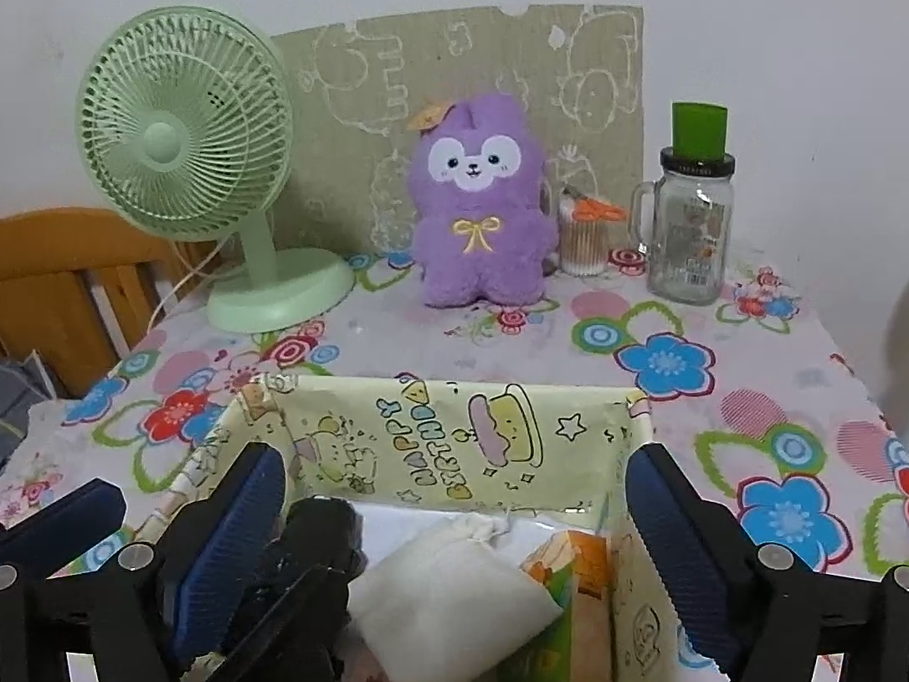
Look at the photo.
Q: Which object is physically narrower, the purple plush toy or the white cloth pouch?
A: white cloth pouch
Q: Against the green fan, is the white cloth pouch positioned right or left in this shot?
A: right
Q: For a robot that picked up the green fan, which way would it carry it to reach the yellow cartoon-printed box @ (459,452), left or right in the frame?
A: right
